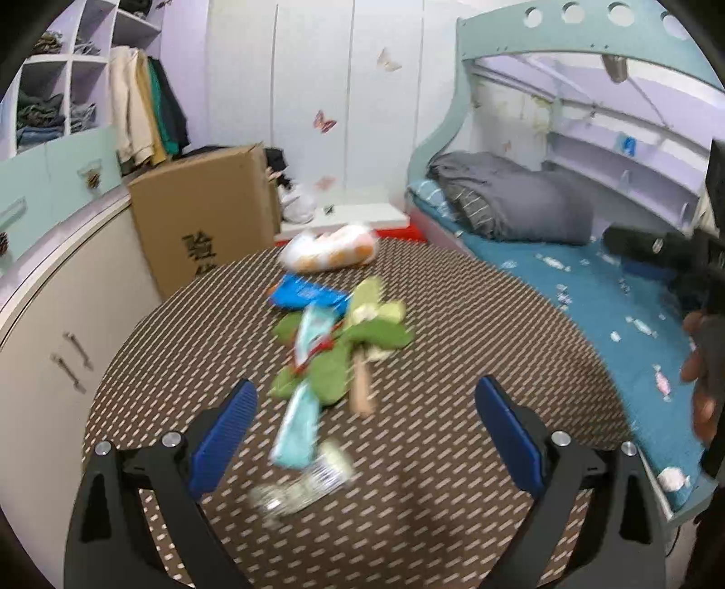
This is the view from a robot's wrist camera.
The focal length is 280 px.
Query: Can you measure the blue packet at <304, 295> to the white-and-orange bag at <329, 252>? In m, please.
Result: 0.074
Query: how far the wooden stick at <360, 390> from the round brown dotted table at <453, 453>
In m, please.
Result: 0.089
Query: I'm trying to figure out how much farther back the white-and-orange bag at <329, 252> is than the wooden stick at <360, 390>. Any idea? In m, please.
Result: 0.128
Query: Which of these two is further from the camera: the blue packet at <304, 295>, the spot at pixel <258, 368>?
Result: blue packet at <304, 295>
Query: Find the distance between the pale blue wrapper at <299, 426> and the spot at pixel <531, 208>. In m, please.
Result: 1.303
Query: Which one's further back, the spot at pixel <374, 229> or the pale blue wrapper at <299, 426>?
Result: spot at pixel <374, 229>
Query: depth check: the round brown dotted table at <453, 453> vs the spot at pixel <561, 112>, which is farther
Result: spot at pixel <561, 112>
